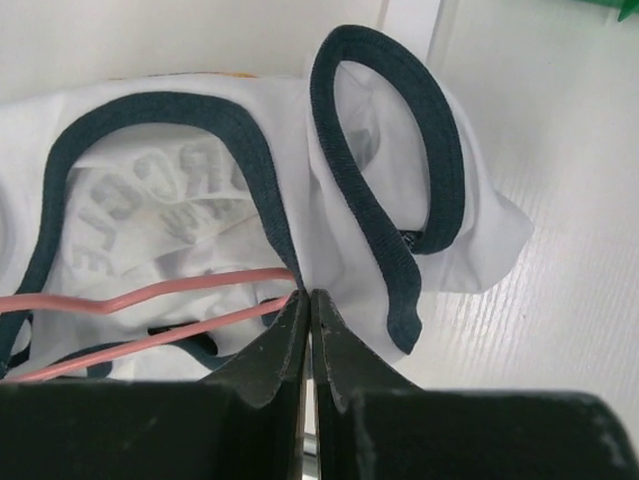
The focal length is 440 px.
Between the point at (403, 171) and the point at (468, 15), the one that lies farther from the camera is the point at (468, 15).
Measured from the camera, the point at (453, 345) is 0.283 metres away.
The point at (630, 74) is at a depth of 0.253 metres.
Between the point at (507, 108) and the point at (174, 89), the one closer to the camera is the point at (174, 89).
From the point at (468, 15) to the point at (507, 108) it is 0.061 metres.
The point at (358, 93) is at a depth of 0.207 metres.
